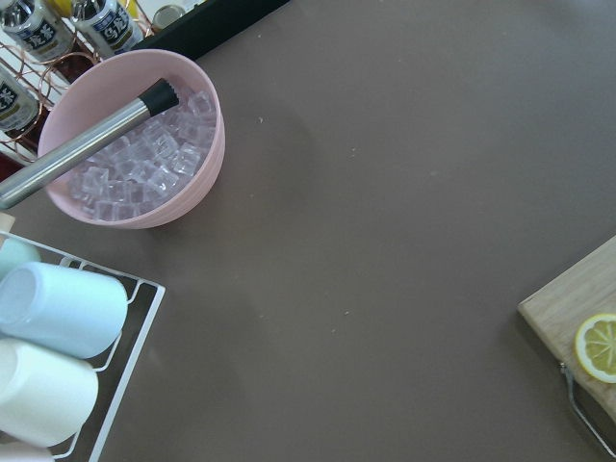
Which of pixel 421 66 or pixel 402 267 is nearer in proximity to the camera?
pixel 402 267

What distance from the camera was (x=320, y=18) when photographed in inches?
22.66

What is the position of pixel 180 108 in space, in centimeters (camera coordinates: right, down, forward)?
(-13.6, -13.4, 47.7)

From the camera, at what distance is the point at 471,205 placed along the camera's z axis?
1.556ft

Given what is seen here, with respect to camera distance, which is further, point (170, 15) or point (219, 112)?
point (170, 15)

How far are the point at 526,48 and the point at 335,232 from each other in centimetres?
31.1

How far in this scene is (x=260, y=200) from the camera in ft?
1.685

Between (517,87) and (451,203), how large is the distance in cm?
16.0

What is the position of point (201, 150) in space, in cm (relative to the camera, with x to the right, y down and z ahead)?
(-11.0, -8.5, 46.0)

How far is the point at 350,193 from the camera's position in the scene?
0.499 metres

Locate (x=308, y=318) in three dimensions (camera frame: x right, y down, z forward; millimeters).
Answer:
(0, 88, 466)

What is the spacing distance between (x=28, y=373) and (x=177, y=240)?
21.3cm

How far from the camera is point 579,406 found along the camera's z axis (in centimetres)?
40.2

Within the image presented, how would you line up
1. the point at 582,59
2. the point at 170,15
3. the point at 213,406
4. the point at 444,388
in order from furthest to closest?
the point at 170,15 > the point at 582,59 > the point at 213,406 > the point at 444,388

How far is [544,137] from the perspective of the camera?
484mm

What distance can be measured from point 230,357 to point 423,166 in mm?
292

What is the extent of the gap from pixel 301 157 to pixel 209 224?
13.2cm

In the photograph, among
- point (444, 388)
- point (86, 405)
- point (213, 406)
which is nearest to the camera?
point (86, 405)

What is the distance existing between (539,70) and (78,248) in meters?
0.574

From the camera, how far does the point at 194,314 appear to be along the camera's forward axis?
486 mm

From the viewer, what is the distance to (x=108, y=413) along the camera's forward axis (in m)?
0.465

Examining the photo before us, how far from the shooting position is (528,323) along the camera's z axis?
0.430m
